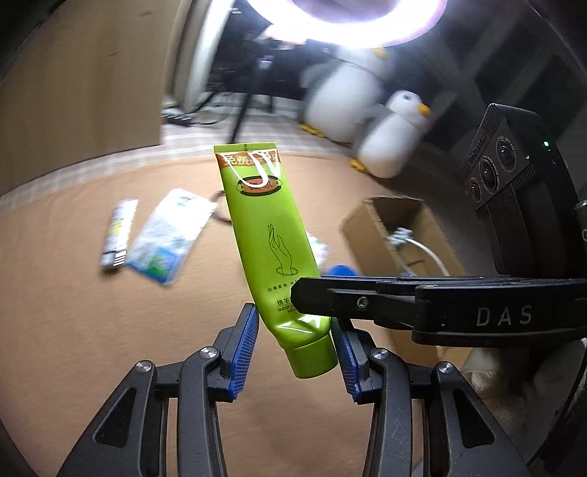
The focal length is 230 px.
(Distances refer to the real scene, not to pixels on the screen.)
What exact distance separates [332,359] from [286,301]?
4.0 cm

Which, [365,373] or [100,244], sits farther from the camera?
[100,244]

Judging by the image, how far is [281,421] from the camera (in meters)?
0.165

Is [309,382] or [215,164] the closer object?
[309,382]

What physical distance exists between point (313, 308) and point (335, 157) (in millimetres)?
401

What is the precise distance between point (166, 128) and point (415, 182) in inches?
24.65

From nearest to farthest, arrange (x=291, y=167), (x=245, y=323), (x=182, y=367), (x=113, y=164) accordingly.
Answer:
(x=182, y=367)
(x=245, y=323)
(x=113, y=164)
(x=291, y=167)

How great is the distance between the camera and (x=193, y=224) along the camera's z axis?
0.739 feet

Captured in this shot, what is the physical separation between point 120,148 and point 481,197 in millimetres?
412

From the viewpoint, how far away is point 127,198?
0.691ft

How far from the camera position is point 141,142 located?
24.9 cm

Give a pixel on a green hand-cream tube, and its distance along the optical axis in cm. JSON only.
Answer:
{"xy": [272, 235], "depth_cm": 12.6}

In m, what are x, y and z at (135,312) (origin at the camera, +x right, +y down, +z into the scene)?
(-0.145, 0.056, 0.163)

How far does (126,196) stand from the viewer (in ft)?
0.692

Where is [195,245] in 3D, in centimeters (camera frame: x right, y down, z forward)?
(-10.4, -0.6, 22.2)

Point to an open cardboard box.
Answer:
(394, 224)

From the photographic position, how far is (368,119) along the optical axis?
36.6 cm

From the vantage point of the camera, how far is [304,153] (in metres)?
0.392

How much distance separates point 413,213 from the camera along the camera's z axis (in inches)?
14.47

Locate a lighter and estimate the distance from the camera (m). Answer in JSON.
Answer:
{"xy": [117, 235], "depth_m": 0.179}
